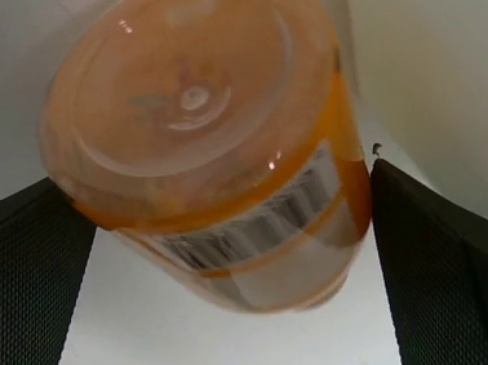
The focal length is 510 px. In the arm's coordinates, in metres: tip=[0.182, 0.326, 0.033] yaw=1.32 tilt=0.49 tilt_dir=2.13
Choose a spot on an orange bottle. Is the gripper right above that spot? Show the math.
Orange bottle: at (199, 136)
Going straight down, the gripper lands at: (234, 170)
Gap right in the image ≈ -0.017 m
Gap up in the image ≈ 0.036 m
Image right, in the arm's axes = (cos(yaw), sin(yaw)) = (cos(1.32), sin(1.32)) = (0.248, 0.969)
Image up, in the arm's axes = (-sin(yaw), cos(yaw)) = (-0.969, 0.248)
Move = gap right · image right + gap up · image up = -0.017 · (0.248, 0.969) + 0.036 · (-0.969, 0.248) = (-0.039, -0.008) m
Target = tip + move = (0.182, 0.326) + (-0.039, -0.008) = (0.143, 0.318) m
Distance to move = √((-0.039)² + (-0.008)²) = 0.040 m
Lined up (within 0.02 m)? 0.040 ≥ 0.02, so no
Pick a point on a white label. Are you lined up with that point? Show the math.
White label: at (243, 239)
Going straight down, the gripper lands at: (234, 170)
Gap right in the image ≈ -0.013 m
Gap up in the image ≈ 0.019 m (measured parallel to the ground, though from here the point appears below the landing spot)
Image right, in the arm's axes = (cos(yaw), sin(yaw)) = (cos(1.32), sin(1.32)) = (0.248, 0.969)
Image up, in the arm's axes = (-sin(yaw), cos(yaw)) = (-0.969, 0.248)
Move = gap right · image right + gap up · image up = -0.013 · (0.248, 0.969) + 0.019 · (-0.969, 0.248) = (-0.022, -0.008) m
Target = tip + move = (0.182, 0.326) + (-0.022, -0.008) = (0.160, 0.318) m
Distance to move = √((-0.022)² + (-0.008)²) = 0.023 m
Lined up (within 0.02 m)? 0.023 ≥ 0.02, so no
